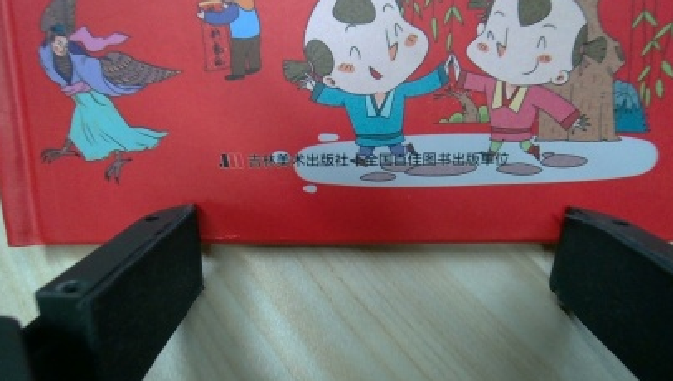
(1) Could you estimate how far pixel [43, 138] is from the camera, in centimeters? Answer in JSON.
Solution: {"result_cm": 8.8}
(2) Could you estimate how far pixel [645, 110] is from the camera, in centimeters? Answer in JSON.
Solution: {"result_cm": 8.1}
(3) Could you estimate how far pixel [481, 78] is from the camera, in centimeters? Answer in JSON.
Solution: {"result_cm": 8.1}
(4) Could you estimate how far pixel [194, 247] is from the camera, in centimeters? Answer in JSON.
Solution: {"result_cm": 8.1}
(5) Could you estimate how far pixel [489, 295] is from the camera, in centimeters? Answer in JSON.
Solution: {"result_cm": 9.3}
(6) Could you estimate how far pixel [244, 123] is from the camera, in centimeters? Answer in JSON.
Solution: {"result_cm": 8.4}
